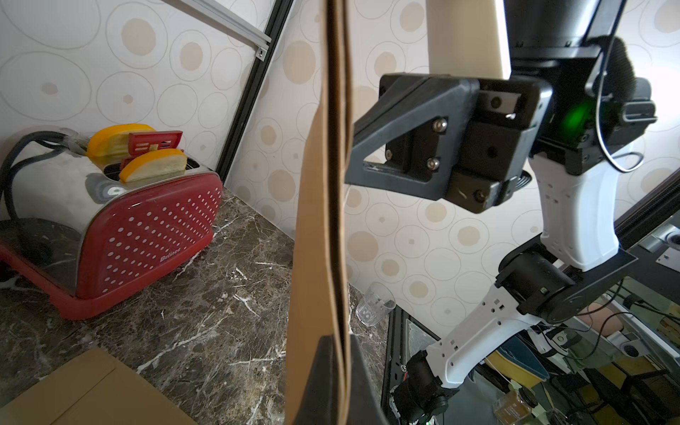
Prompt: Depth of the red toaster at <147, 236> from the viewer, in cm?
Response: 36.2 cm

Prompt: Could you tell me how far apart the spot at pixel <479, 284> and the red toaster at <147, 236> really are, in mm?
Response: 816 mm

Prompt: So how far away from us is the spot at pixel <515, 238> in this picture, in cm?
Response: 65.7 cm

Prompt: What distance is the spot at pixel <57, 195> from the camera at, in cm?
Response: 29.4 cm

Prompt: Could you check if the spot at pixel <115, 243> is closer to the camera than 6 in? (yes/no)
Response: no

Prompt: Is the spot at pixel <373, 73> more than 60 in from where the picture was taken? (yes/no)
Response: no

